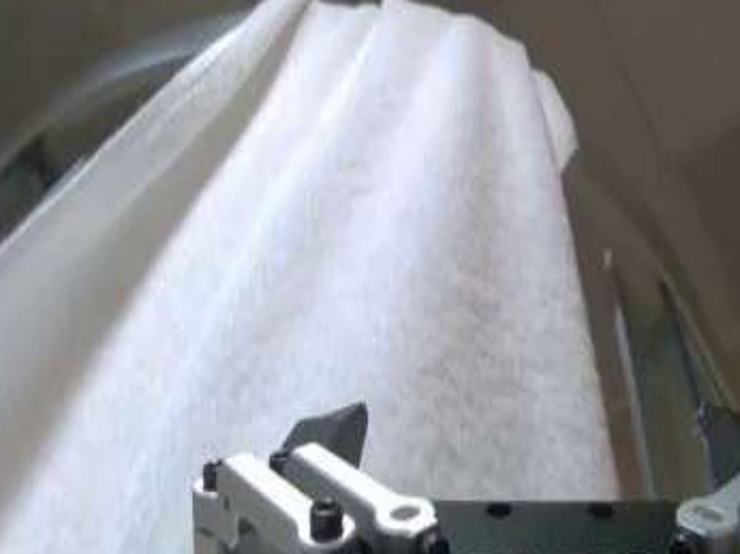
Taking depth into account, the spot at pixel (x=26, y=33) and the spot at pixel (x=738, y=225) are 44.4 in apart.
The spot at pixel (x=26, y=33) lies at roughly 44.2 in from the camera.
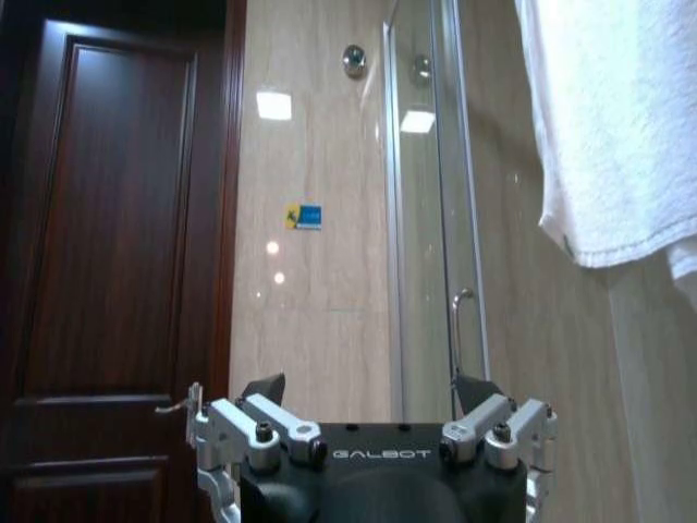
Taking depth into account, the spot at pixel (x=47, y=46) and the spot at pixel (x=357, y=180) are 44.1 in apart.
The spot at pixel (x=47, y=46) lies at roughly 47.8 in from the camera.
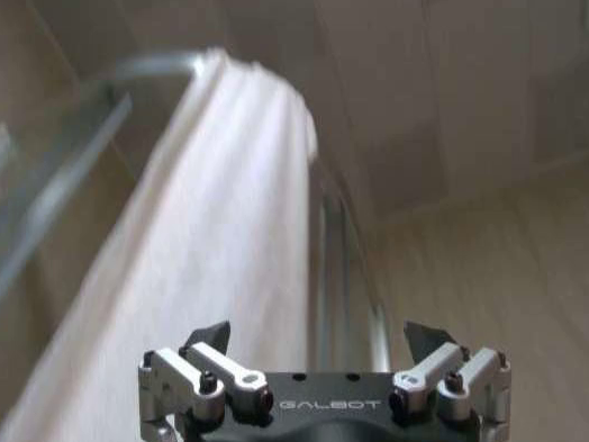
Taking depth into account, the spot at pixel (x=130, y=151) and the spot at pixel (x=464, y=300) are 50.5 in apart.
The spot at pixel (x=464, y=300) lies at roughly 46.8 in from the camera.
